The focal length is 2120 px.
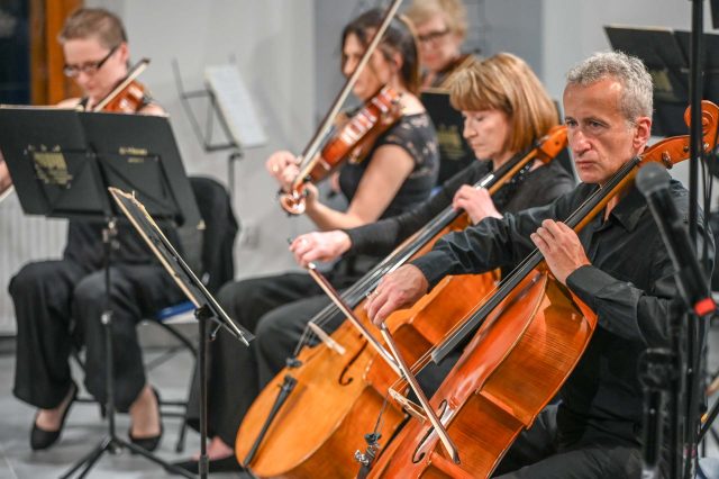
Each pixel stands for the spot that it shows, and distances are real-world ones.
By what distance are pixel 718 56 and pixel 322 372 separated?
1.16 metres

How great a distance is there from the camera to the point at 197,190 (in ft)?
22.8

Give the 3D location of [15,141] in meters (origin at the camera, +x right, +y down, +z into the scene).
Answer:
(-0.96, -0.27, 5.92)

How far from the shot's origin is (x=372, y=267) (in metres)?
6.15

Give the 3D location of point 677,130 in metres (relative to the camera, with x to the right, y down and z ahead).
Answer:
(0.83, -0.28, 5.55)

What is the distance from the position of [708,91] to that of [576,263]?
1.54 metres

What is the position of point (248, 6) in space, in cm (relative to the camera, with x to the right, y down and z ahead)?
(-49, -104, 944)

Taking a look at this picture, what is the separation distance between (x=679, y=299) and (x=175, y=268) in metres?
1.55

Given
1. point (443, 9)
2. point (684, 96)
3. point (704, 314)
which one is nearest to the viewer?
point (704, 314)

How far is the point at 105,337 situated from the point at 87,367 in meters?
0.12

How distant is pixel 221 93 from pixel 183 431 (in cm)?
242

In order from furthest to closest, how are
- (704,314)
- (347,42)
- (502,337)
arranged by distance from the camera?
(347,42) > (502,337) > (704,314)

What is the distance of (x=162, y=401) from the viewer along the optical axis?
7430 mm

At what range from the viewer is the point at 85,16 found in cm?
685

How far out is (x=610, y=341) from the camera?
384 cm

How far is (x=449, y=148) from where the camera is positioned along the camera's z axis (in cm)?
727

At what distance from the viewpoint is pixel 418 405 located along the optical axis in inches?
157

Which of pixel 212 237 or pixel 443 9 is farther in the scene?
pixel 443 9

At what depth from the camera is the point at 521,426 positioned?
362 centimetres

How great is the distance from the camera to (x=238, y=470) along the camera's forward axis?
6187mm

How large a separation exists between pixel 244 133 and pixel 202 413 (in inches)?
183

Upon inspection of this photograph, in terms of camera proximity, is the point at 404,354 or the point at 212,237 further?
the point at 212,237

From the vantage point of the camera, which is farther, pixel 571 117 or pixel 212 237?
pixel 212 237
